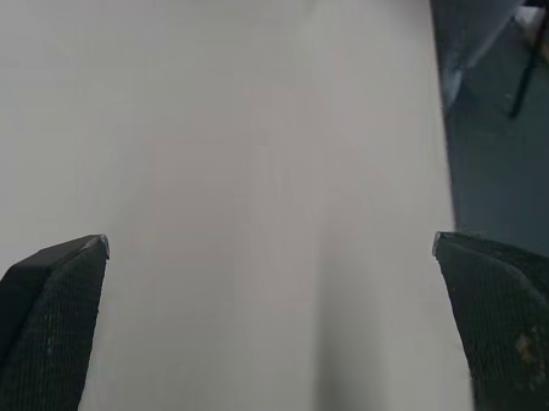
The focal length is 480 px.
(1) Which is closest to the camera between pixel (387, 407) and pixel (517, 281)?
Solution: Pixel (517, 281)
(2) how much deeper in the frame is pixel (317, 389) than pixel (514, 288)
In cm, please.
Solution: 6.9 centimeters
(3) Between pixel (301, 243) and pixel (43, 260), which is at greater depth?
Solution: Pixel (301, 243)
